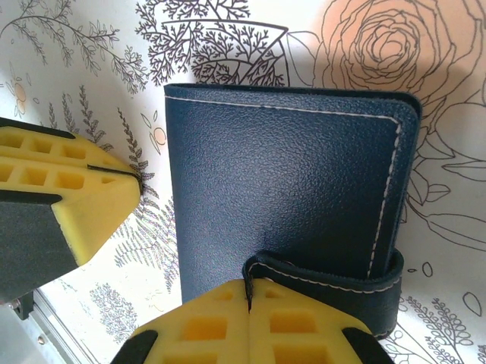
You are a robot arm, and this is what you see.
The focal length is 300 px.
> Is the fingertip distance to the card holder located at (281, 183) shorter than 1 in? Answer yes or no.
no
